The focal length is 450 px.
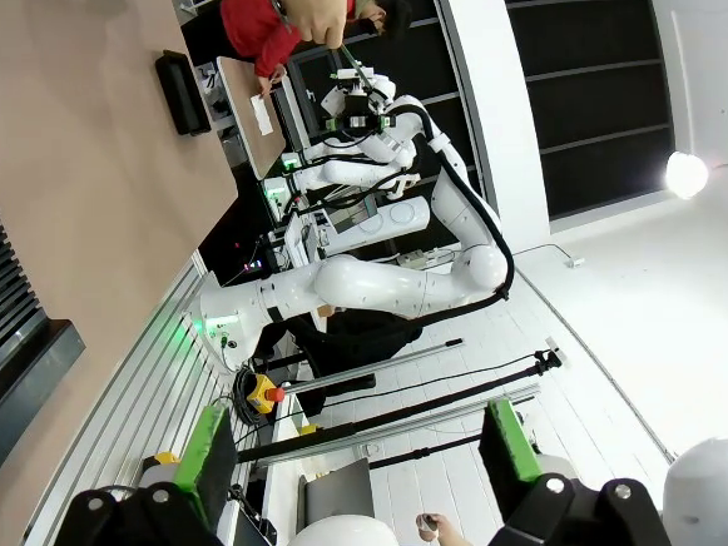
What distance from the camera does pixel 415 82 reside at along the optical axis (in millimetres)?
4579

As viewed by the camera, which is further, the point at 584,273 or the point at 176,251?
the point at 584,273

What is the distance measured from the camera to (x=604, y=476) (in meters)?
2.402

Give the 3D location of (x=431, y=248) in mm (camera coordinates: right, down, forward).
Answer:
(864, -314, 5747)

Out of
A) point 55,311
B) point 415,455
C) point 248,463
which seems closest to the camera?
point 55,311

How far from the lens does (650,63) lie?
449.6 centimetres

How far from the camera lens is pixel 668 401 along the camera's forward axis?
2.685m

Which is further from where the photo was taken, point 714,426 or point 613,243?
point 613,243

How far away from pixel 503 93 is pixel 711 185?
303.7 cm

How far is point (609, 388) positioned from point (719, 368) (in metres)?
0.977

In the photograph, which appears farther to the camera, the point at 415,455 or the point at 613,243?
the point at 613,243

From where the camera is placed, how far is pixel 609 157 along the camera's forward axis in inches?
198.06

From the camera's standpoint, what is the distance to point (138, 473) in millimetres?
601

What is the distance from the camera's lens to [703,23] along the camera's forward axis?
3.488m

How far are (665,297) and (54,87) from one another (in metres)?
4.551

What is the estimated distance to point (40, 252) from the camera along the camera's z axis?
356mm

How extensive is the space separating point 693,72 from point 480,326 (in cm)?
409.7

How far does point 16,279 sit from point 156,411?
50.0 cm

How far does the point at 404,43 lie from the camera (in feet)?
14.395

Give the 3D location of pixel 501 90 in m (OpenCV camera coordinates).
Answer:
(1.475, -1.959, 4.450)

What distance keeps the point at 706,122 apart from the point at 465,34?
3159 millimetres

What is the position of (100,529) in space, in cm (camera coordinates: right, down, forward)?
(-5.9, 5.7, 7.8)

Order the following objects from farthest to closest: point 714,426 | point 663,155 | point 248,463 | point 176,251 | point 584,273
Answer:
point 663,155 > point 584,273 > point 714,426 > point 248,463 > point 176,251
